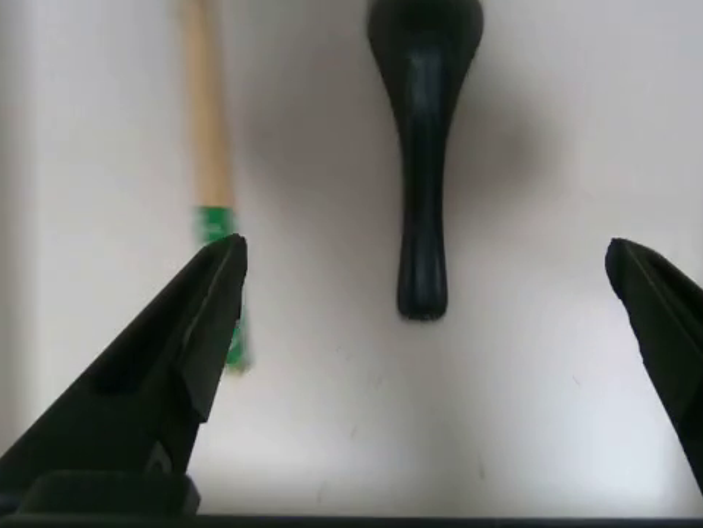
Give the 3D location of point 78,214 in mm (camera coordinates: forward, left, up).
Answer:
(221, 120, 22)

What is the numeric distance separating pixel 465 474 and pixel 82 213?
8.27 inches

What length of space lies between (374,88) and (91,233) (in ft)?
0.459

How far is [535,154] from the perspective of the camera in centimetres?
19.8

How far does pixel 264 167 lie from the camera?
8.36 inches

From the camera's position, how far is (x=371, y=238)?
21.1cm

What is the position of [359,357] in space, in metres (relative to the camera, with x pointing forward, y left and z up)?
(0.219, -0.004, -0.043)

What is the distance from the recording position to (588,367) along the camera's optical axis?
8.12 inches

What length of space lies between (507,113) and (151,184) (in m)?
0.157

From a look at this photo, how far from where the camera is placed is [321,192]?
0.211 m

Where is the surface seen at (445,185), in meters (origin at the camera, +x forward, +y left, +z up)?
(0.203, -0.041, 0.034)

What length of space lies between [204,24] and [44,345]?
0.531ft

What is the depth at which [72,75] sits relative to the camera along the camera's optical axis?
0.695 feet

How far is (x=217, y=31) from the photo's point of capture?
20.7 centimetres

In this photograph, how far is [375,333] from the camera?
217 millimetres

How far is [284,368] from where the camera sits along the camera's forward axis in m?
0.223

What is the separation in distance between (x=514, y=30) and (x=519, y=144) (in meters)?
0.047

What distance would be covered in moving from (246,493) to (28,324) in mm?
127
